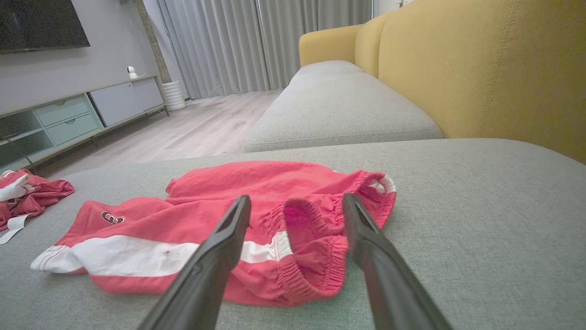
Pick the farther one: the grey sofa at (339, 106) or the yellow backrest at (480, 68).
the grey sofa
What's the spatial distance between the yellow backrest at (480, 68) and the grey sofa at (339, 106)?
1.1ft
When you look at this photo, can you tell me which of the two, the spot at pixel (538, 313) or the spot at pixel (517, 104), is positioned farther away from the camera that took it?
the spot at pixel (517, 104)
Depth of the low drawer cabinet at (83, 115) from the viewer?
6.0ft
